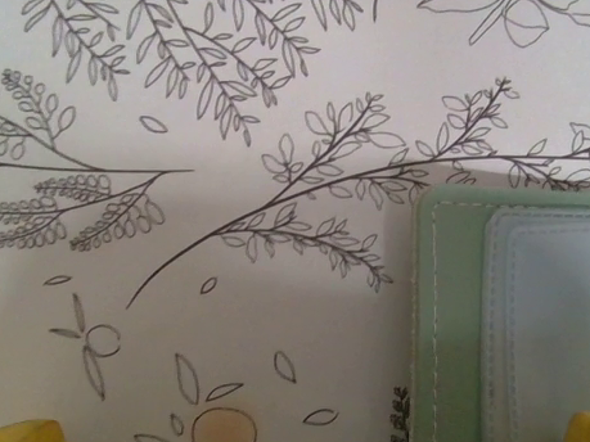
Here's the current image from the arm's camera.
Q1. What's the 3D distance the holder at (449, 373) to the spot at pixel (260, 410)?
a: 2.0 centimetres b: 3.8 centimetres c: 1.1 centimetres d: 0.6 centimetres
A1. b: 3.8 centimetres

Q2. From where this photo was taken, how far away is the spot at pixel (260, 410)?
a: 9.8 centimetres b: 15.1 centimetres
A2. a: 9.8 centimetres

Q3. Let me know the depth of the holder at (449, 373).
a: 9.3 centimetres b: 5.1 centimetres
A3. a: 9.3 centimetres

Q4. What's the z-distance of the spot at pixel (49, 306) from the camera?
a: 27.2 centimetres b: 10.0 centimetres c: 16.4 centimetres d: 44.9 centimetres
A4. b: 10.0 centimetres

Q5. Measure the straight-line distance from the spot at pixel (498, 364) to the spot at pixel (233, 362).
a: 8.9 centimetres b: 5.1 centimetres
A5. b: 5.1 centimetres

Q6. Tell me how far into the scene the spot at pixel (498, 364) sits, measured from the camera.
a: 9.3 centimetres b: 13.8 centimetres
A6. a: 9.3 centimetres

